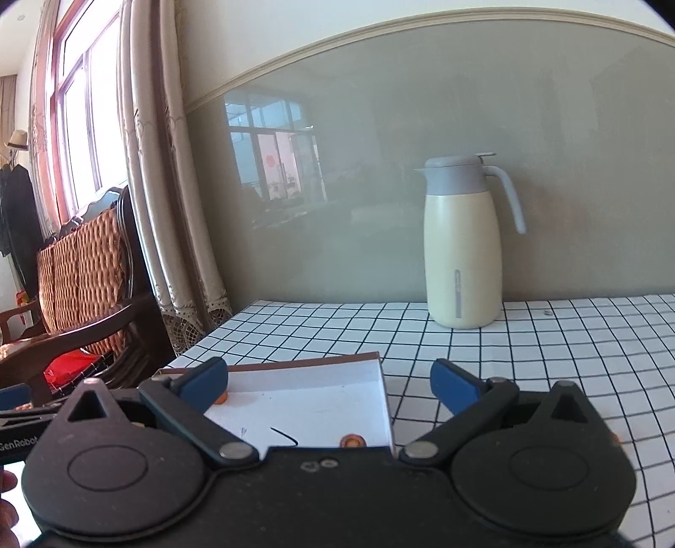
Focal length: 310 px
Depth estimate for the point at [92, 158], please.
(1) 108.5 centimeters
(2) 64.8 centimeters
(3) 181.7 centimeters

1

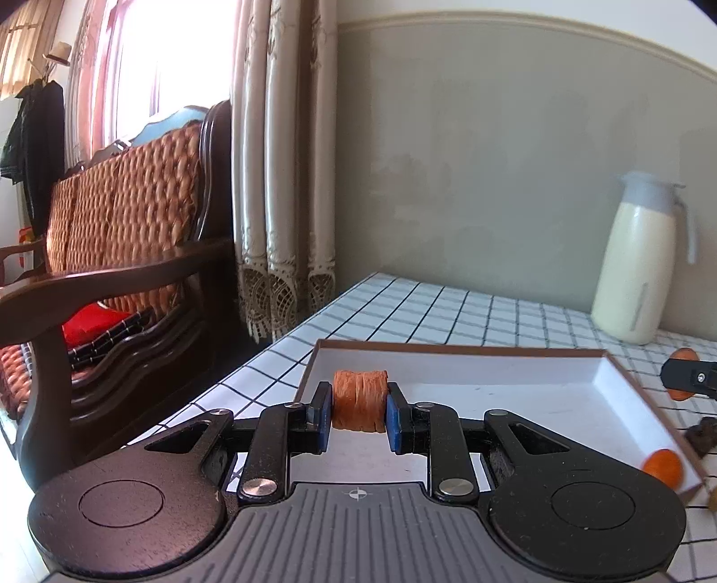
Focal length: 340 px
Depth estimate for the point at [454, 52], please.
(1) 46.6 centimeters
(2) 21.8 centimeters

1

